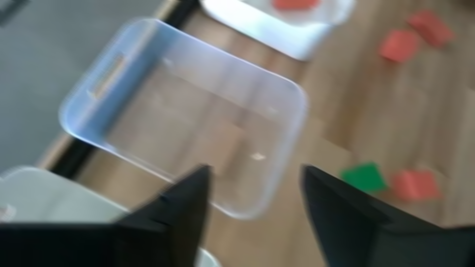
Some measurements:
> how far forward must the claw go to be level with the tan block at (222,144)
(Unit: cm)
16.1 centimeters more.
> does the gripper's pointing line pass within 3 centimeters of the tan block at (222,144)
no
